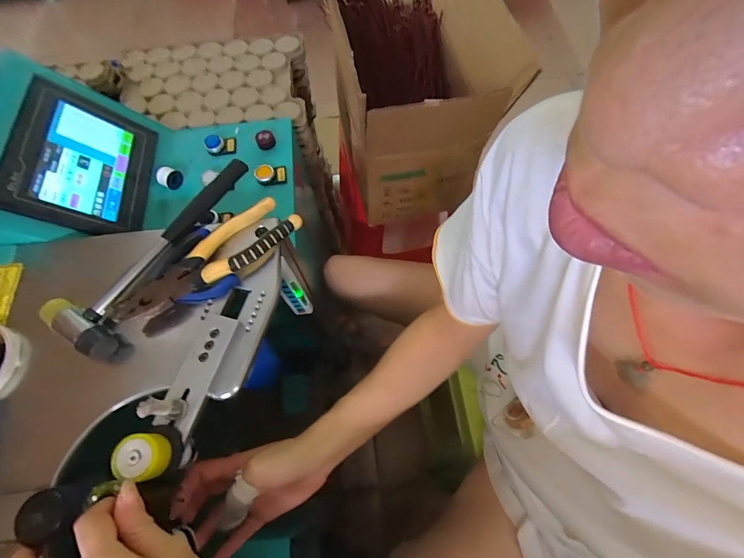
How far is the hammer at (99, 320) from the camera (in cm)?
39.8
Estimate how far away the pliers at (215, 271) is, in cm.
38.8
